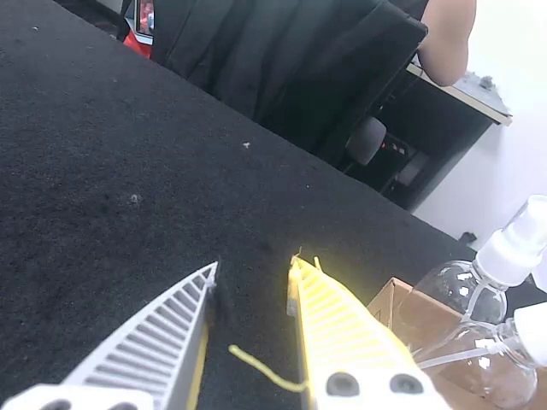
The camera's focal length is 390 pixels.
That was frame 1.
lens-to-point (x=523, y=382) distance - 0.16 metres
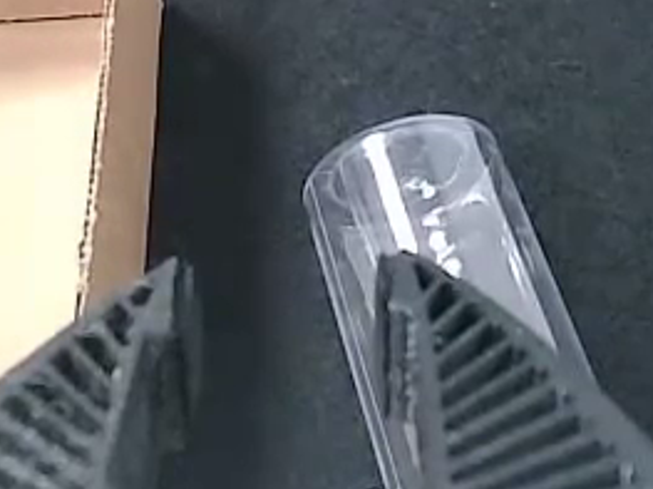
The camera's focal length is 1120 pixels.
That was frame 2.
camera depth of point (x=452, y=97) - 0.28 metres
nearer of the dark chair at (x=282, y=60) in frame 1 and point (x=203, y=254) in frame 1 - point (x=203, y=254) in frame 1
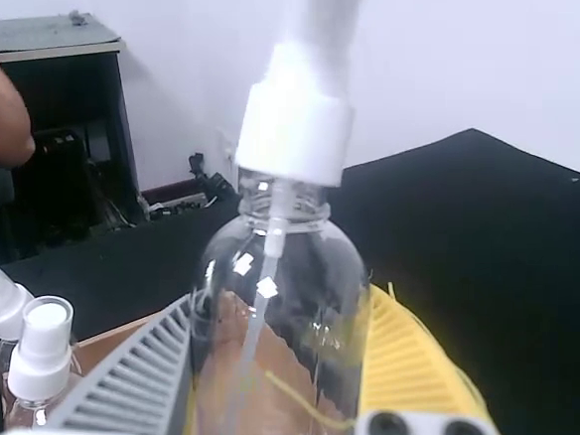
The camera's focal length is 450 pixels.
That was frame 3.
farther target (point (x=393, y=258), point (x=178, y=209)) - point (x=178, y=209)
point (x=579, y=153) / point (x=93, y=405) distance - 0.73 metres
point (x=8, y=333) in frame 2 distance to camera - 0.26 metres
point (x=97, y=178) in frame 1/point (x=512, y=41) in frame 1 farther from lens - point (x=512, y=41) in frame 1
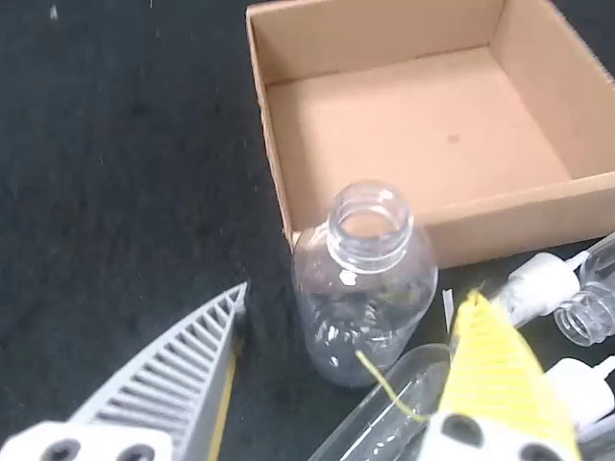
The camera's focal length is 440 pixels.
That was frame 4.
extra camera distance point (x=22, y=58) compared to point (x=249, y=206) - 0.10 metres
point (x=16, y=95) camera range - 0.33 metres
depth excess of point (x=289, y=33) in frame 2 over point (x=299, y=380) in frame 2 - 0.04 metres
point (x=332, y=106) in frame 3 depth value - 0.09 metres
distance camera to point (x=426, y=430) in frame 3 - 0.08 metres
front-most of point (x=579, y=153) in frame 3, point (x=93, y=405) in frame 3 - point (x=93, y=405) in frame 3
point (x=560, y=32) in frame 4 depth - 0.22 metres
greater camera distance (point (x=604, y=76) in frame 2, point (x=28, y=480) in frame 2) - point (x=604, y=76) in frame 2
